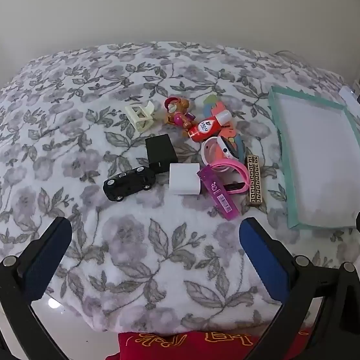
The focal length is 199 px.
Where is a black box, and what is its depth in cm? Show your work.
Pixel: (161, 151)
Endpoints: (147, 157), (174, 150)
Size in pixels = sqrt((174 - 147)^2 + (157 - 150)^2) = 28 px
Physical size: about 4.0 cm
Depth = focal length * physical size / size in pixels = 199 * 4.0 / 28 = 28.4 cm
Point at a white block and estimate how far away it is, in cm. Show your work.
Pixel: (185, 183)
Endpoints: (184, 162), (184, 194)
Size in pixels = 194 - 162 = 32 px
Physical size: about 4.4 cm
Depth = focal length * physical size / size in pixels = 199 * 4.4 / 32 = 27.4 cm
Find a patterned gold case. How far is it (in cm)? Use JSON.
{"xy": [254, 180], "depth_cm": 25.8}
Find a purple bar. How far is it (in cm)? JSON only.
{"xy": [218, 194], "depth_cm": 24.5}
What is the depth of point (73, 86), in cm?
47.1
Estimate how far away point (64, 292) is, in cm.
21.1
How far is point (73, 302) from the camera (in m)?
0.20
